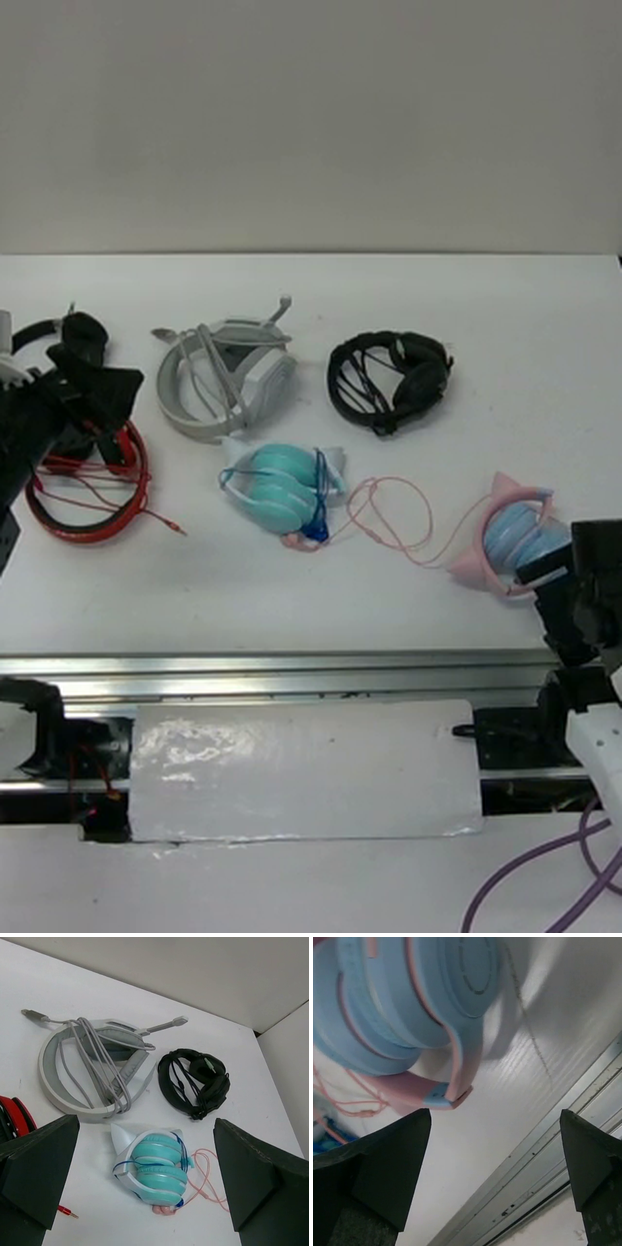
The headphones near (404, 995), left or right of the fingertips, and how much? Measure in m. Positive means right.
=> -0.040
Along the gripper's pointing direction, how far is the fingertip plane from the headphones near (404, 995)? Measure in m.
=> 0.025
